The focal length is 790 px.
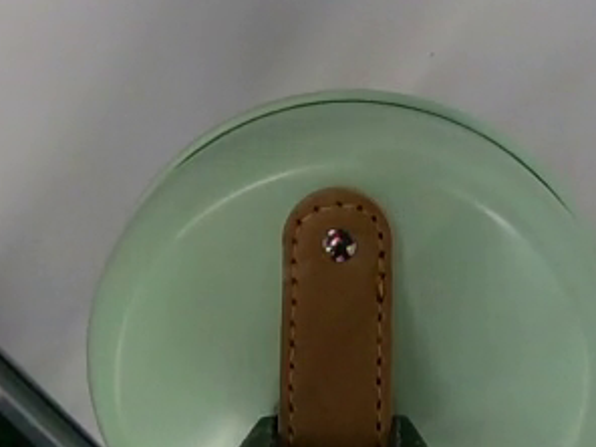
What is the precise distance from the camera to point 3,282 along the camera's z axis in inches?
15.49

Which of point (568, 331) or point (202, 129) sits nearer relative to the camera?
point (568, 331)

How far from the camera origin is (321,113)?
0.147 meters

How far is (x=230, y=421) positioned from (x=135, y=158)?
244mm

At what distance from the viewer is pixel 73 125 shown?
0.388 meters

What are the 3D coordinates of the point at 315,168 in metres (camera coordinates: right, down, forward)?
(0.003, -0.010, 0.143)

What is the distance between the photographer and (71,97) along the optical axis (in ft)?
1.275

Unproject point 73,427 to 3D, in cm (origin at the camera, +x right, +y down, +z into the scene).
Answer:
(-11.1, 10.2, 39.0)

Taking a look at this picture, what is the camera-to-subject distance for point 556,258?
0.144 metres

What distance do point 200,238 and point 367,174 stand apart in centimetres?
3.4

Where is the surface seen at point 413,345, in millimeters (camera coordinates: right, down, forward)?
(22, 23, 146)

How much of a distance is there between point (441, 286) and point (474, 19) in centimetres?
23.6

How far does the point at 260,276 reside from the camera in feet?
0.486

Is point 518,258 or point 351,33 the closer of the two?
point 518,258

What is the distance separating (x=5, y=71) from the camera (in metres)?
0.396

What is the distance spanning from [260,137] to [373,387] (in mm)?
50

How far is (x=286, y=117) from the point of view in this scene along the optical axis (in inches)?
5.86

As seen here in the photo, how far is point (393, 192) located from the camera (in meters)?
0.141

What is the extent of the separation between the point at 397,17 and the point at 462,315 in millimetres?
239

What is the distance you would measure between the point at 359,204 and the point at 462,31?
0.775ft
